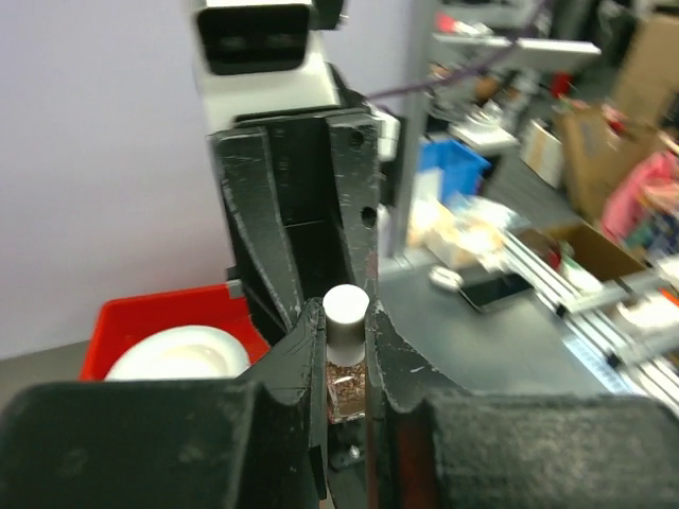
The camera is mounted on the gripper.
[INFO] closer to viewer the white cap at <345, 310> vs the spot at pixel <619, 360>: white cap at <345, 310>
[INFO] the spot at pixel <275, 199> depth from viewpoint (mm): 165
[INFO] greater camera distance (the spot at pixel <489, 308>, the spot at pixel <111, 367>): spot at pixel <489, 308>
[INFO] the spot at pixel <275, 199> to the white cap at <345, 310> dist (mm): 60
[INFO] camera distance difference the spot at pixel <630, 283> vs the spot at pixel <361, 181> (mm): 644
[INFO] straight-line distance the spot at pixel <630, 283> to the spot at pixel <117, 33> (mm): 966
